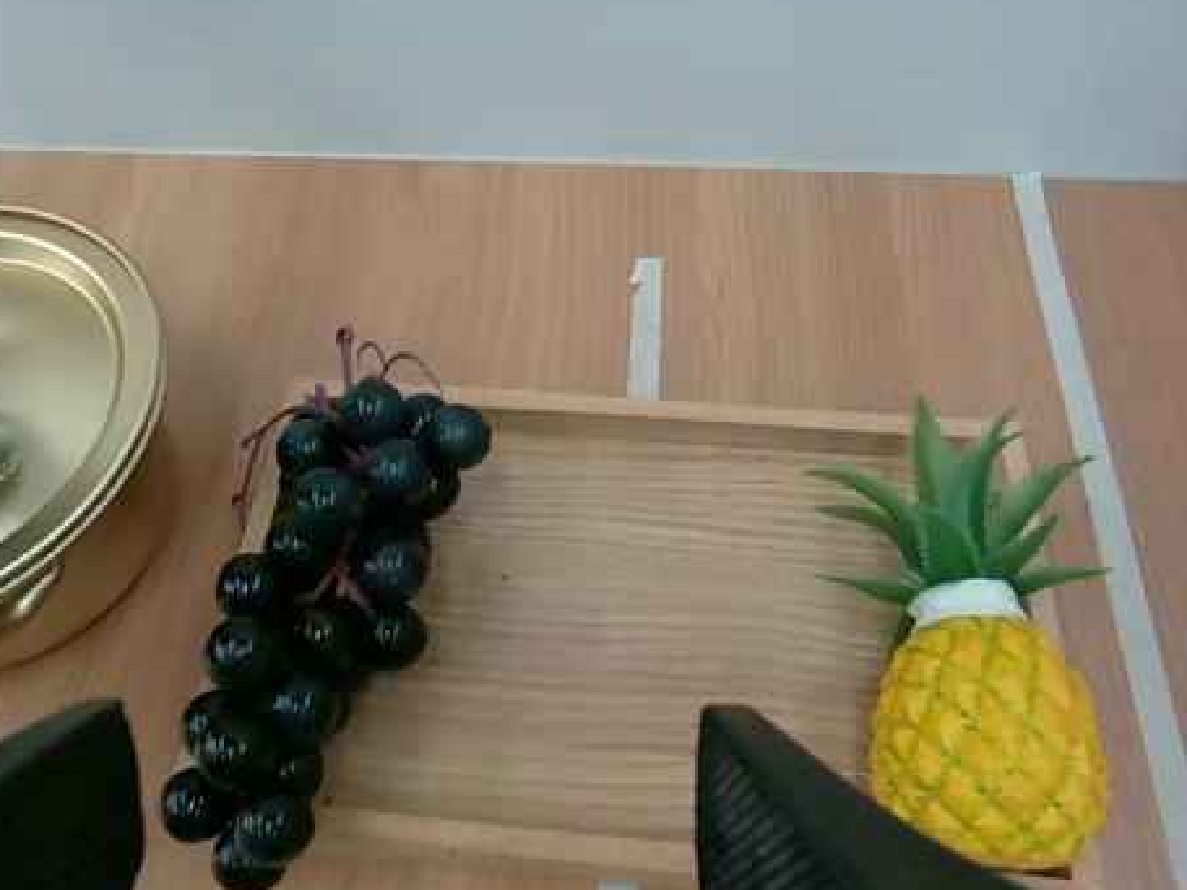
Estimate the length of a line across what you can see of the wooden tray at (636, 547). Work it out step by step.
True size ≈ 15.9 cm
Edge pixels: (590, 874), (639, 401)
Size in pixels = sqrt((639 - 590)^2 + (874 - 401)^2) = 476 px
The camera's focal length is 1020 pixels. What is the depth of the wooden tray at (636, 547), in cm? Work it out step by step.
Distance from the camera = focal length * true size / size in pixels = 1020 * 15.9 / 476 = 34.1 cm
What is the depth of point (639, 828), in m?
0.298
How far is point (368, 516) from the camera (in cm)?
30.3
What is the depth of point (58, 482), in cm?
30.0
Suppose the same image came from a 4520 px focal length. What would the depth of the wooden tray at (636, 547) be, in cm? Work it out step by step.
Distance from the camera = focal length * true size / size in pixels = 4520 * 15.9 / 476 = 151.0 cm
